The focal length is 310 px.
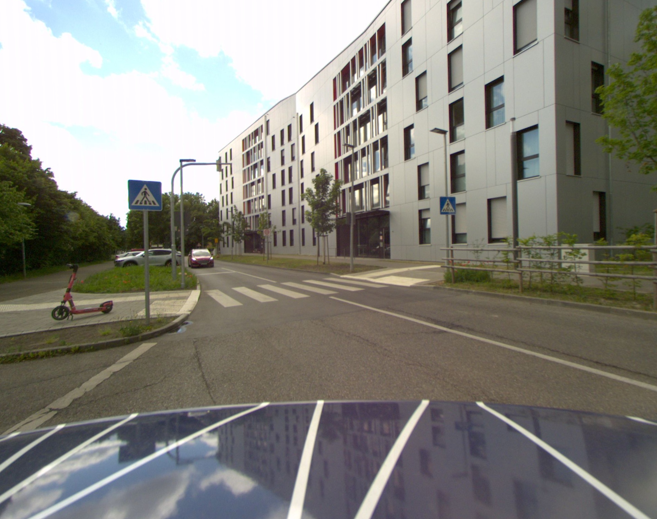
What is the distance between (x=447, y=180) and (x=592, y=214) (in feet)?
21.5

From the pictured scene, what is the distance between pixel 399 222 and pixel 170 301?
51.8 ft

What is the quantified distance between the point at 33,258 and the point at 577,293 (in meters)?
32.3

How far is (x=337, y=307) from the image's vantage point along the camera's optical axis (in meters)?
8.04

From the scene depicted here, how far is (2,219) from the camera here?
1344 centimetres

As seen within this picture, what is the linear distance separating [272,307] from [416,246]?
13715 mm

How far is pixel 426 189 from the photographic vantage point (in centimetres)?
1958

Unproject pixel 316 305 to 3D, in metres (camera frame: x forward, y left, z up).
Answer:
(8.34, 0.33, -1.22)

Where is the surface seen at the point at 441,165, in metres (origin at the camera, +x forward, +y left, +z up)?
(17.71, -6.44, 5.39)

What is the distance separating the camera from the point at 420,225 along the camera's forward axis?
65.4ft

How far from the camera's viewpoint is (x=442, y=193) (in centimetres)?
1775

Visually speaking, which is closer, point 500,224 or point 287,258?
point 500,224

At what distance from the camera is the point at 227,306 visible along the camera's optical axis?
8.92m

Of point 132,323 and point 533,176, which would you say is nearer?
point 132,323

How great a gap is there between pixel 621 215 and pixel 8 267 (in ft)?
110

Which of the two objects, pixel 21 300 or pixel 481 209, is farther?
pixel 481 209

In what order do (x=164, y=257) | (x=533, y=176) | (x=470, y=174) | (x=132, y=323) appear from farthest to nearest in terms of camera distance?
(x=164, y=257)
(x=470, y=174)
(x=533, y=176)
(x=132, y=323)

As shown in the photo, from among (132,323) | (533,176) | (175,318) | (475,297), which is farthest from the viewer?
(533,176)

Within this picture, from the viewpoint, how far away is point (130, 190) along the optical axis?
5.85 m

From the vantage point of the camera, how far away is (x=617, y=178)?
47.0 feet

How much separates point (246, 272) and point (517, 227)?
15403mm

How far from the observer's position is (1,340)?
5926mm

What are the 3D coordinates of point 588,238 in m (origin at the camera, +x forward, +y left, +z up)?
(13.44, -11.02, 0.90)
